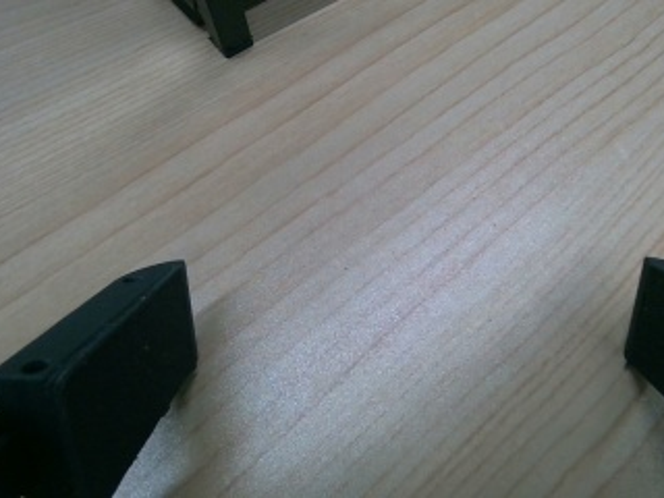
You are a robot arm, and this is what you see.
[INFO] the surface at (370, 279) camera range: 0.137 meters
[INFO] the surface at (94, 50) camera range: 0.194 meters
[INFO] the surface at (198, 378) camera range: 0.128 meters
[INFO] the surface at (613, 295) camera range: 0.129 meters
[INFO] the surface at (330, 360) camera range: 0.127 meters
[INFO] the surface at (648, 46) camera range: 0.173 meters
